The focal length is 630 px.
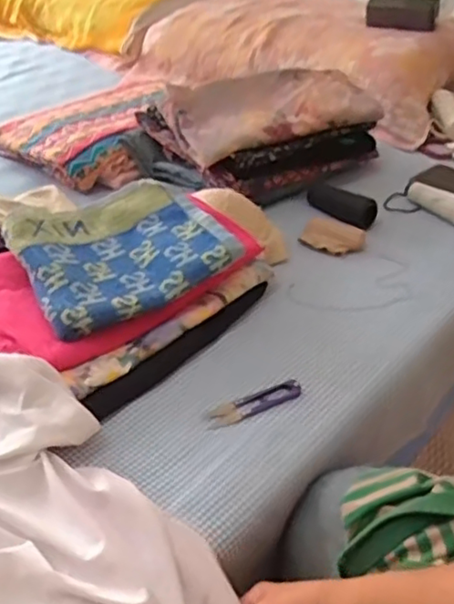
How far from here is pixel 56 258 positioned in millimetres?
658

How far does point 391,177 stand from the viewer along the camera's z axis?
1.023 meters

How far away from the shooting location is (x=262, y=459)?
561 mm

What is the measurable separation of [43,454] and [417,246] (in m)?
0.540

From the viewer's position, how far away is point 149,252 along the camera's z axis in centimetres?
69.0

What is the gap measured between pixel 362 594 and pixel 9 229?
499 mm

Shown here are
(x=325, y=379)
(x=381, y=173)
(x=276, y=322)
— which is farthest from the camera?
(x=381, y=173)

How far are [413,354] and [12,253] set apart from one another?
44.5 centimetres

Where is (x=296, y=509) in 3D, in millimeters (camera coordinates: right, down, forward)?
(62, 186, 553)

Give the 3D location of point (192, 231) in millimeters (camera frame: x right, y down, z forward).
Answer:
(-38, -77, 698)

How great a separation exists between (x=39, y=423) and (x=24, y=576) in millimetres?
133

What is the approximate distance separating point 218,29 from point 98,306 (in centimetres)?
87.7

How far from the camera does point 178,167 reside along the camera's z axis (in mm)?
909

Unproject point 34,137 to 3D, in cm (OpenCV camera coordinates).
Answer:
(-29.6, -25.3, 98.1)

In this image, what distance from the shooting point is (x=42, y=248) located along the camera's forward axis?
26.14 inches

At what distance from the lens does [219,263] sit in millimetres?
665

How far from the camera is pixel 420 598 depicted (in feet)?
1.302

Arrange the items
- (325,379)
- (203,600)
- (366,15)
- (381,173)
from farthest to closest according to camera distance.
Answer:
(366,15) → (381,173) → (325,379) → (203,600)

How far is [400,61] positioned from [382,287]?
0.562m

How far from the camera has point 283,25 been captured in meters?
1.250

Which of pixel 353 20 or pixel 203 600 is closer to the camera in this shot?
pixel 203 600

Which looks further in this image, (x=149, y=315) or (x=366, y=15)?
(x=366, y=15)
